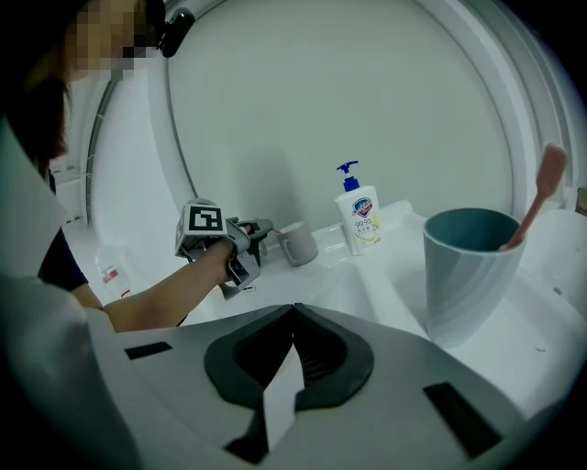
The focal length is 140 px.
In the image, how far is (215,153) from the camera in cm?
48.7

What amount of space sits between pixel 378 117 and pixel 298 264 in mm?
546

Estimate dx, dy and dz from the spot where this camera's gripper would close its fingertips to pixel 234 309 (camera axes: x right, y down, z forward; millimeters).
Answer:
(-162, 156, 237)

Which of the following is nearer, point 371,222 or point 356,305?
point 356,305

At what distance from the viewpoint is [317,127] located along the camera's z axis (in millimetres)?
396

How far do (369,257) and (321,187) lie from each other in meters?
0.301

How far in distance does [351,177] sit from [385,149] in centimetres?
28.9

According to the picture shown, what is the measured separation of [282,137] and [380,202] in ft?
1.367

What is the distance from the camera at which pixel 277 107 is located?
390mm

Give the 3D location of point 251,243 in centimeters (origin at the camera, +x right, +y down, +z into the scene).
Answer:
(-9.2, 1.8, 28.9)

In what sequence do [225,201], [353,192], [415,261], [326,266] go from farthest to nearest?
[225,201], [326,266], [353,192], [415,261]

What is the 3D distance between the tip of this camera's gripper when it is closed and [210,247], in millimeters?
183

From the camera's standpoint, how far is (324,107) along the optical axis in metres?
0.367

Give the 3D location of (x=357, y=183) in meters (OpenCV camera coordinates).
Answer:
(0.127, -0.106, 0.258)

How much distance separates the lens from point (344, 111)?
0.359 metres

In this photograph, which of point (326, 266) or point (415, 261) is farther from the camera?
point (326, 266)

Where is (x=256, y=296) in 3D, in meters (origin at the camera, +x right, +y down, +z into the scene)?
(-0.104, 0.165, 0.351)

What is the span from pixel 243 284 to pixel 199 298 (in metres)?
0.080

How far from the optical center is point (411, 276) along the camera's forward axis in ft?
0.576

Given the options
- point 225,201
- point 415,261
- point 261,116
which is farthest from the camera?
point 225,201

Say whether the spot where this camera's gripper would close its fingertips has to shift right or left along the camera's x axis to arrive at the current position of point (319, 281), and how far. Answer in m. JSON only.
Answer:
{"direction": "right", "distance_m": 0.061}

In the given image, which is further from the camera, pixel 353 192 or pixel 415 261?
pixel 353 192

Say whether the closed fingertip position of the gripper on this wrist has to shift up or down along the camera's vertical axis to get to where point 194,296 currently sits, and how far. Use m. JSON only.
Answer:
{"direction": "down", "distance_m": 0.045}

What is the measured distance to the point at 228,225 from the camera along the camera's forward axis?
222mm

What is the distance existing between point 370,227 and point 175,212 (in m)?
0.670

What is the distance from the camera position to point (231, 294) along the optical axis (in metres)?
0.235

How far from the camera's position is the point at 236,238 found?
0.218 m
